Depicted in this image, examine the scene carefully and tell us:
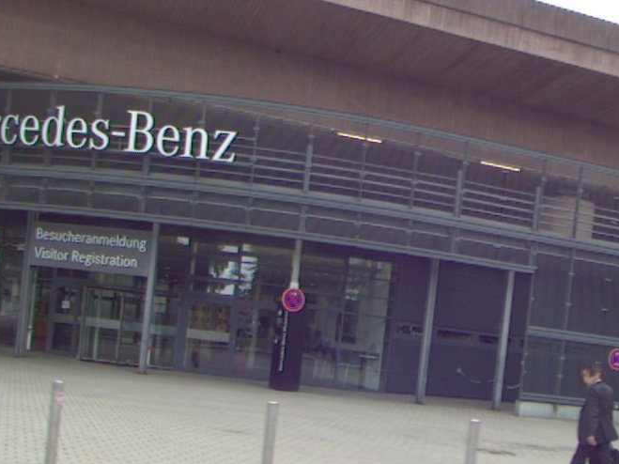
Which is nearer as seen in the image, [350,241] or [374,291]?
[350,241]

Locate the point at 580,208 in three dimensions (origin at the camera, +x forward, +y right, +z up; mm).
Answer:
(26424, 7789, 672)

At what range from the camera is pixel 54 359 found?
28105 mm

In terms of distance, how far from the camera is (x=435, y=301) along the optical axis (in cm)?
2616

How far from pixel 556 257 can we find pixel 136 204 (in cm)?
1166

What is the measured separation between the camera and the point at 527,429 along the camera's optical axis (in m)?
22.1

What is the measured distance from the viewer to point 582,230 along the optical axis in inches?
1051

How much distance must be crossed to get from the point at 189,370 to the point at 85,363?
9.79 ft

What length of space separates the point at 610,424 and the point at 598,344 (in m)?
16.9

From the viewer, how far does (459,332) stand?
2949 cm

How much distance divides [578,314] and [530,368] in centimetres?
217

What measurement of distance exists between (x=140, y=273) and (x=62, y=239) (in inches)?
103

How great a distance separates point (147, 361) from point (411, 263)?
8628 millimetres

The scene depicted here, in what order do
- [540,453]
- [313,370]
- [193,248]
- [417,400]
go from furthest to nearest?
[313,370], [193,248], [417,400], [540,453]

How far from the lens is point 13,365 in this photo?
24.5m

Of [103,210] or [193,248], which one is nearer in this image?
[103,210]

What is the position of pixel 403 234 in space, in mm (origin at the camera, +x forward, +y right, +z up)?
(25907, 2638, -76)

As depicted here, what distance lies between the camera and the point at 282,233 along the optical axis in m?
24.5

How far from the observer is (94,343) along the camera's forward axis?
29.8 meters

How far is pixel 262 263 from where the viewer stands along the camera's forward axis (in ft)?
99.0

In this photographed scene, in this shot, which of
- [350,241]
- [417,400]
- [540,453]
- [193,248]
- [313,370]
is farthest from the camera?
[313,370]

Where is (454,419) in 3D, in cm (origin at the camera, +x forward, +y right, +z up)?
(2273, 363, -450)

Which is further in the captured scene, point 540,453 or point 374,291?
point 374,291
